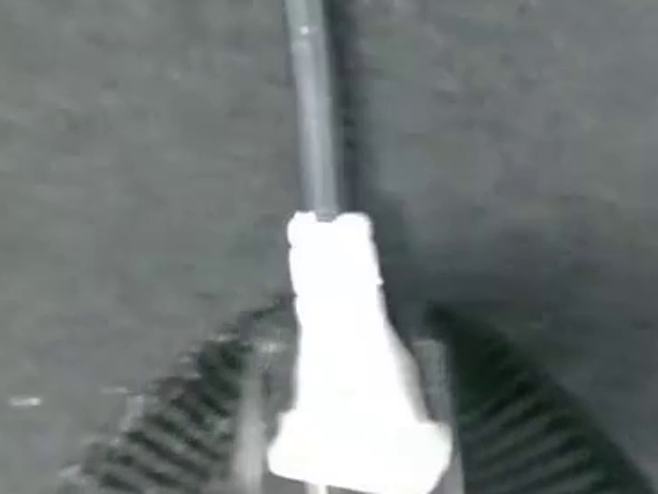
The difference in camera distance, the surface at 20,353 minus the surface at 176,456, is 3 cm.
